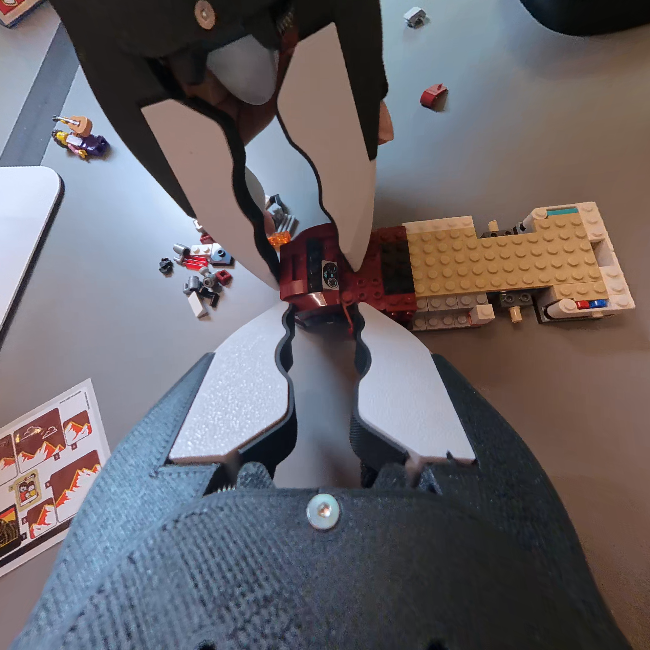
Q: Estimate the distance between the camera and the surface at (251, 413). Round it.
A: 7 cm
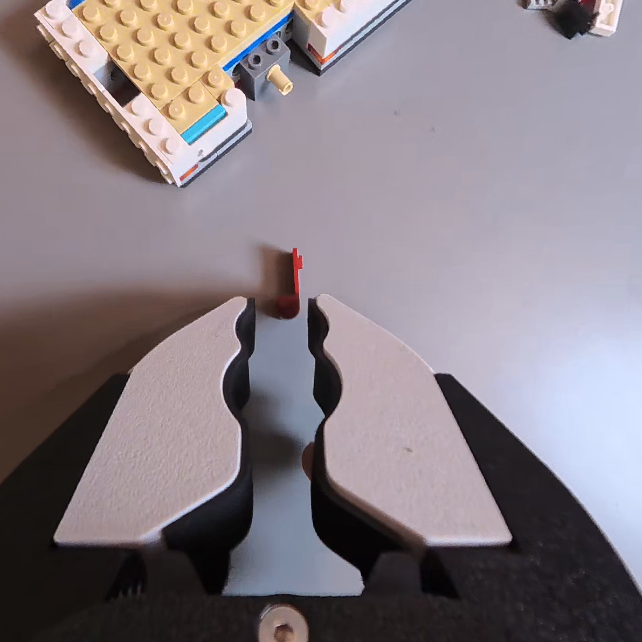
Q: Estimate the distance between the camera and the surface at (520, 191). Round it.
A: 17 cm
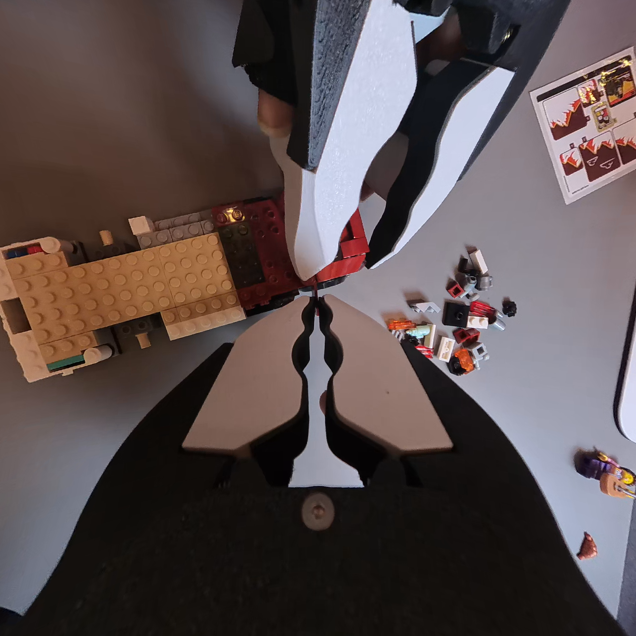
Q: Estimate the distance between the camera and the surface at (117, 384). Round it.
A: 16 cm
